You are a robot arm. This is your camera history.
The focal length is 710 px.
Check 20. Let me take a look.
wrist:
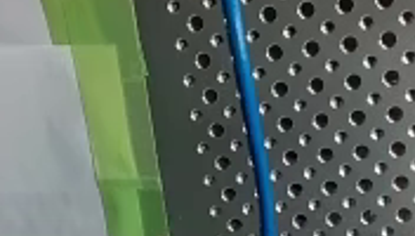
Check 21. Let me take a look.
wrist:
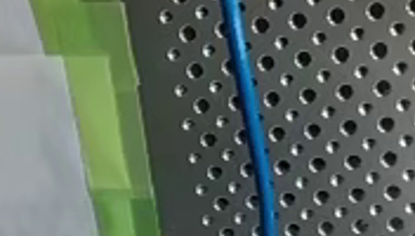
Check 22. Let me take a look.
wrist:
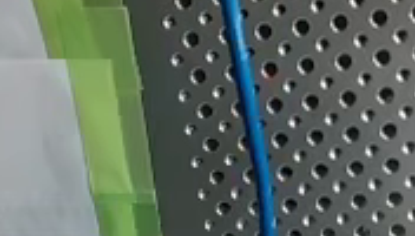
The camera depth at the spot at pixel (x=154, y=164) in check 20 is 16.6 inches.
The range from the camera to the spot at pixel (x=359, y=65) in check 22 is 14.6 inches.
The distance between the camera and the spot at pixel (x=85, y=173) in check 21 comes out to 17.1 inches.
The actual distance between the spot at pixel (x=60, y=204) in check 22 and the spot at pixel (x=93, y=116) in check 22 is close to 2.6 inches.
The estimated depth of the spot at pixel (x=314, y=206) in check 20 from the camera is 16.1 inches.
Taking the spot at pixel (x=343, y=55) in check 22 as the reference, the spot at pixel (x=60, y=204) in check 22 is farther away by 2.9 inches.
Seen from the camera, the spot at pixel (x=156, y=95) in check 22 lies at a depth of 15.9 inches.
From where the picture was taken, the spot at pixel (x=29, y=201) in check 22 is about 17.9 inches away.
